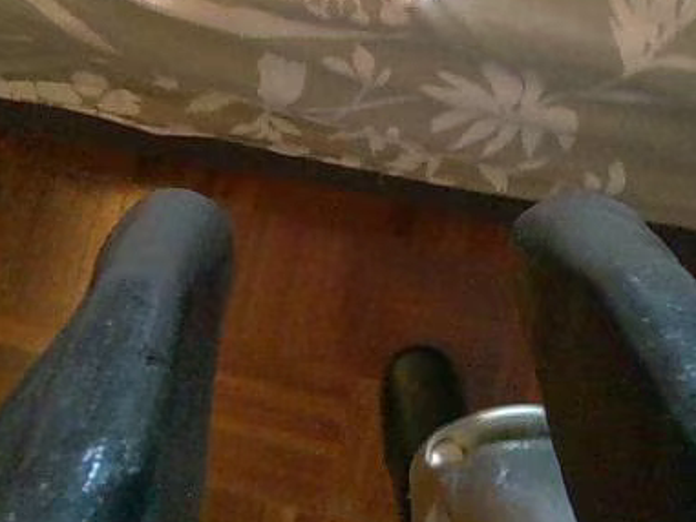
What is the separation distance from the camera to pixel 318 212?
0.690m

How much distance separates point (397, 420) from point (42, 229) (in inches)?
15.09

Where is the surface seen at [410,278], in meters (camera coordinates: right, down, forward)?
(0.055, 0.015, 0.685)

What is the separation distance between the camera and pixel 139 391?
62mm

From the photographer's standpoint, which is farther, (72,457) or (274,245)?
(274,245)

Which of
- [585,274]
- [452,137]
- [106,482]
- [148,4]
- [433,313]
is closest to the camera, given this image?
[106,482]

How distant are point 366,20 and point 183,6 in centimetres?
8.1

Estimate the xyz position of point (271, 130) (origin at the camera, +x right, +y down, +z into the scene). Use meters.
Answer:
(-0.046, -0.076, 0.422)

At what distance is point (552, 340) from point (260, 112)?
325 mm

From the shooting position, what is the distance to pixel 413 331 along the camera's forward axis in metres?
0.684

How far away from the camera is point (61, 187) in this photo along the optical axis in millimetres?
704

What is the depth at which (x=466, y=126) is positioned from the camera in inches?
14.80

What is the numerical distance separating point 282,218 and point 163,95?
301 mm

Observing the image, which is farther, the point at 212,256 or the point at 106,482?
the point at 212,256

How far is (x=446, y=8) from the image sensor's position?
0.299 metres

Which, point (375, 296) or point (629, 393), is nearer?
point (629, 393)

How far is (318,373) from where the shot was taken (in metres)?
0.684

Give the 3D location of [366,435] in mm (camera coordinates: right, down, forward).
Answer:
(15, 156, 681)

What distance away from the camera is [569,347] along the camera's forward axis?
88 mm

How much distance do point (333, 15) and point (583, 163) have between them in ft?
0.532

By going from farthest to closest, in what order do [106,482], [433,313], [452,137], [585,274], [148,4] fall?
[433,313] > [452,137] > [148,4] > [585,274] > [106,482]

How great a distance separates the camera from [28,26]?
13.31 inches

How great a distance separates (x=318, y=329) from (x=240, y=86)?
352mm
